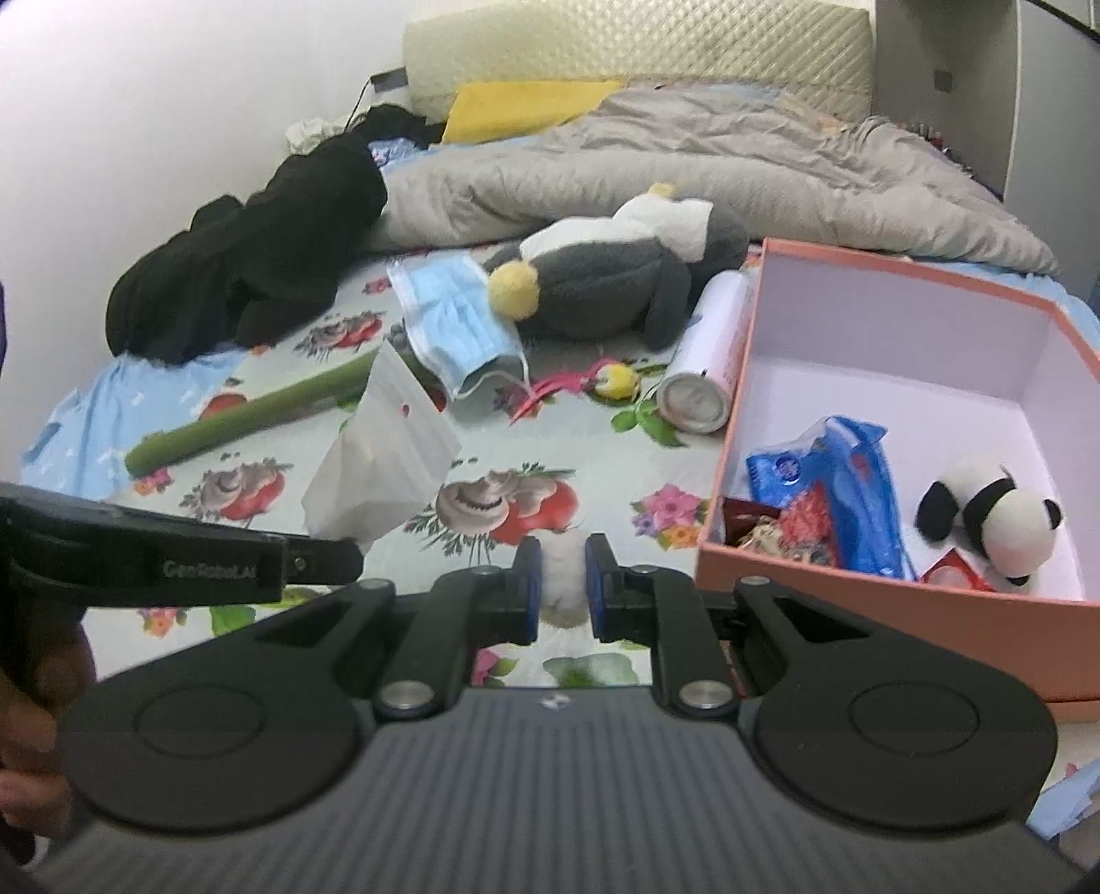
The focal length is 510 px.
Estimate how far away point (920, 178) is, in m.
0.735
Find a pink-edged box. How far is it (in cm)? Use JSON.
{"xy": [964, 364], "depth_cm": 37.4}
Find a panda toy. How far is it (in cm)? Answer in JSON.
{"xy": [980, 504], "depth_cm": 24.6}
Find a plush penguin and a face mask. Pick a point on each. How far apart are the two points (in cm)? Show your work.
Plush penguin: pixel (586, 277), depth ≈ 41.8 cm
Face mask: pixel (456, 336), depth ≈ 43.9 cm
Gap across the image ≈ 12.2 cm
Depth gap = 43.9 − 41.8 = 2.1 cm
Total distance = √(gap across the image² + depth gap²) = √(12.2² + 2.1²) = 12.4 cm
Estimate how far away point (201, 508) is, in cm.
38.1
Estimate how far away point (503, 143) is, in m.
1.362
